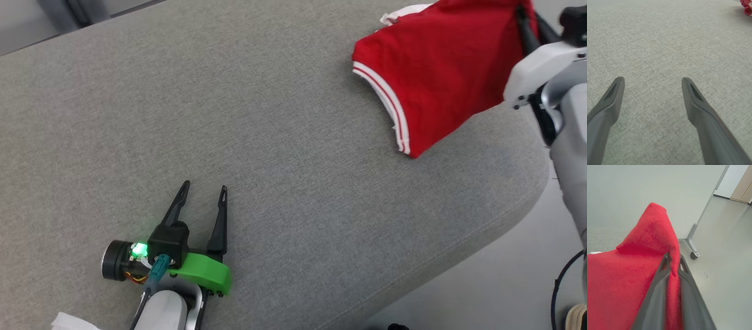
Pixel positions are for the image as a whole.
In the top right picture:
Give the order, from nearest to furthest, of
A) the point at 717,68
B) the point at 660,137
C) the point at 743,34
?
the point at 660,137
the point at 717,68
the point at 743,34

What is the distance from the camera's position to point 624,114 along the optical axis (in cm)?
10.2

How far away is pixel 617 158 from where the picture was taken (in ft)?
0.273

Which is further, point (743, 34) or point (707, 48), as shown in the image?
point (743, 34)

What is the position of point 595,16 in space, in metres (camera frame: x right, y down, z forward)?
(-0.117, -0.107, 0.206)

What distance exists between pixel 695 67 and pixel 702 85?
0.082ft

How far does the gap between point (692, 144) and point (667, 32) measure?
6.04 inches

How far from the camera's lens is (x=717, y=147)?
0.225 ft

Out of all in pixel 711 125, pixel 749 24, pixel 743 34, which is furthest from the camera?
pixel 749 24

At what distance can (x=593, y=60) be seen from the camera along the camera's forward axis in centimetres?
13.1

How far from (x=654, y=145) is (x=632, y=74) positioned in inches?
2.58

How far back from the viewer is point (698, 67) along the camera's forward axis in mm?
159

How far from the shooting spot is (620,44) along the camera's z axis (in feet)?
0.517

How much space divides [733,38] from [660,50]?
0.424 feet

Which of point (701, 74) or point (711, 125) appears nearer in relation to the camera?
point (711, 125)

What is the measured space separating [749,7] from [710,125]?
32.8 cm

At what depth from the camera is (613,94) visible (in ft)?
0.266

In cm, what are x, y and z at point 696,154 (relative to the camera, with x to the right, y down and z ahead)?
(1.8, 4.7, 9.8)

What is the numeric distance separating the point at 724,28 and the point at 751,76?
11.9 cm

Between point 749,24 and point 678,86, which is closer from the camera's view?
point 678,86

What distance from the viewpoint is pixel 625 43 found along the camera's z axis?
0.529 ft

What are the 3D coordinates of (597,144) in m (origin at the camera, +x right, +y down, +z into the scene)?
(-0.032, 0.029, 0.062)

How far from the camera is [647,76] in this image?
0.133 meters
